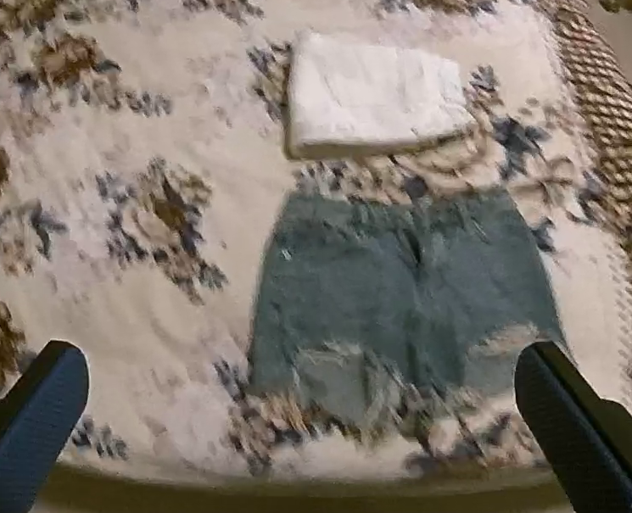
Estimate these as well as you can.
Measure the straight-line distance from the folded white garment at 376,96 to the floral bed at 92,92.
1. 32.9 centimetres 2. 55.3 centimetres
2.

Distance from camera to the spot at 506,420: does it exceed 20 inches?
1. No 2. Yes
2.

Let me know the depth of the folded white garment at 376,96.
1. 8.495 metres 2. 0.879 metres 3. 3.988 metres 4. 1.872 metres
2.

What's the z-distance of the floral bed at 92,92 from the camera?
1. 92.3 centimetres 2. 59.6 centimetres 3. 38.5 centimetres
1.

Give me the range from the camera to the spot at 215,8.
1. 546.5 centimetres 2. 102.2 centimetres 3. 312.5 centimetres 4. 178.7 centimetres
2.

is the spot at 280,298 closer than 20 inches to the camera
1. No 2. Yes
1.

